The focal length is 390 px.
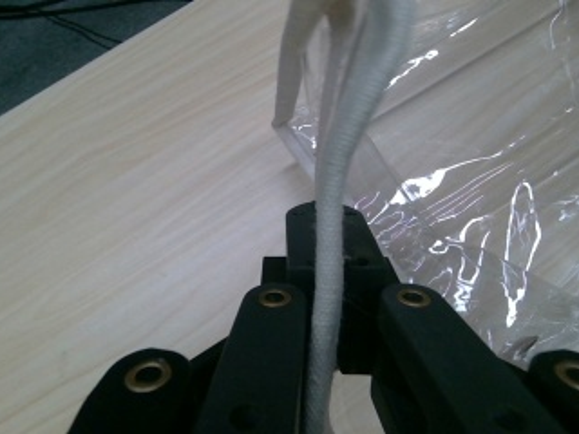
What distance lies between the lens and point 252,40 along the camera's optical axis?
0.317m

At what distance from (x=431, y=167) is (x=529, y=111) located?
77 mm

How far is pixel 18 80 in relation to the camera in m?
1.205

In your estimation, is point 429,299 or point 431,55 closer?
point 429,299

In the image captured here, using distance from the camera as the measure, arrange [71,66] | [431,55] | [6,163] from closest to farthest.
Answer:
[431,55] → [6,163] → [71,66]

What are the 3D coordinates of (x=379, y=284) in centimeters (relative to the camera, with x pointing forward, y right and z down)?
(8.5, 1.9, 1.5)

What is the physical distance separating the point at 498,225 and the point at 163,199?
222 millimetres

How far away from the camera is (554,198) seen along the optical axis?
240 millimetres

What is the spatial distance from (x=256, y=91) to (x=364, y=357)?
25.2cm

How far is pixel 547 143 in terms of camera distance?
25.2 cm

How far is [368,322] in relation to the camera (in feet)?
0.278

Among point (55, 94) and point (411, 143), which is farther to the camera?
point (55, 94)

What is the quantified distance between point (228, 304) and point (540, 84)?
25.6 cm

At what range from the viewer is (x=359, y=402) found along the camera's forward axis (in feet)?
0.722

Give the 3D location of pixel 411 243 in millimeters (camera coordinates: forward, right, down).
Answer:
(242, 75, 16)

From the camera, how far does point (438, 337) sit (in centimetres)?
6.4

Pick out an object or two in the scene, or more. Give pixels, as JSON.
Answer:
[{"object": "clear bag wall", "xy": [529, 136]}]

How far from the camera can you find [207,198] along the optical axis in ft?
0.904
